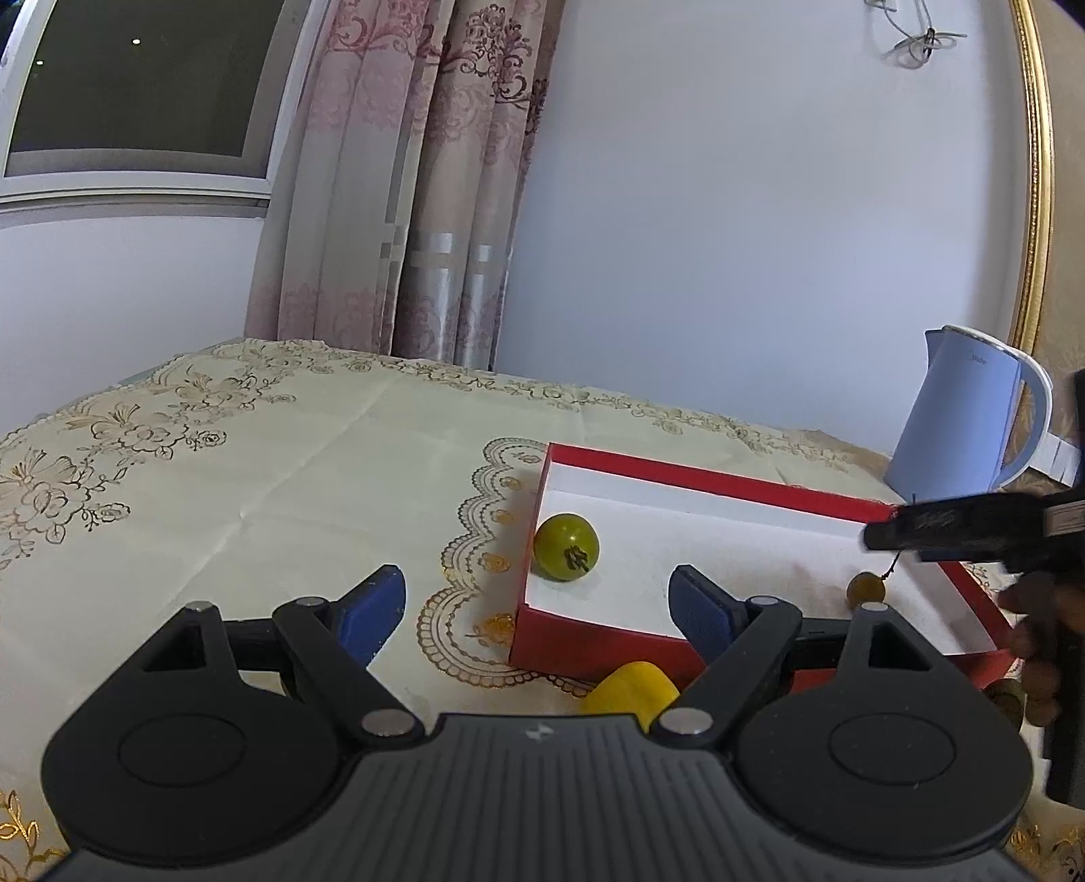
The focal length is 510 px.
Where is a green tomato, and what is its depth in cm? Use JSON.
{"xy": [567, 543], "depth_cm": 25.0}
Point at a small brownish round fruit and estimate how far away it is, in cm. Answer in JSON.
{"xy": [868, 586], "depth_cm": 25.3}
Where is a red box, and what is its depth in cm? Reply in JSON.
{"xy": [759, 537], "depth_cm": 34.3}
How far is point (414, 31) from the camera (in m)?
0.639
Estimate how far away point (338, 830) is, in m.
0.039
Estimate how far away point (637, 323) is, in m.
1.214
